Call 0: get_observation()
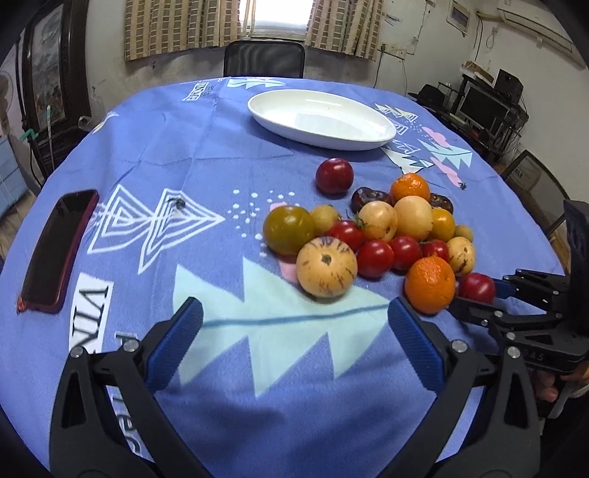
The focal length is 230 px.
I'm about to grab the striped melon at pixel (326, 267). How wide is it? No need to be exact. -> approx. 4cm
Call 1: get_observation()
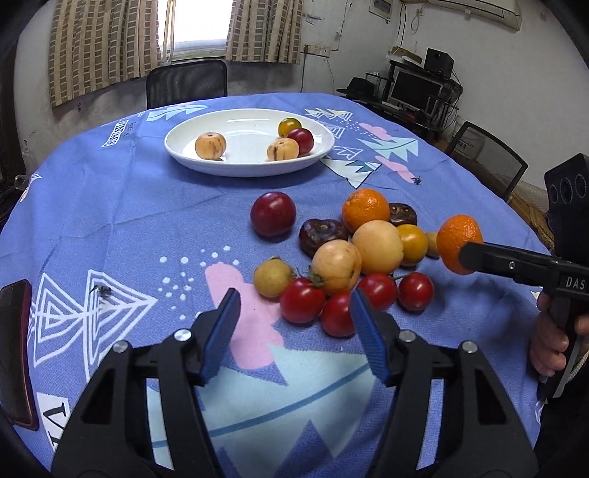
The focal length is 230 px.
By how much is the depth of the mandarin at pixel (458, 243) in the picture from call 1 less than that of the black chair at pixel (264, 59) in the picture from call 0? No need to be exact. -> 80cm
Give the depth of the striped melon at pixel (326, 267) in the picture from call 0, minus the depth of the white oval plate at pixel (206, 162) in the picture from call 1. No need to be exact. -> -8cm
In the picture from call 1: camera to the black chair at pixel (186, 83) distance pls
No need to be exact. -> approx. 85cm
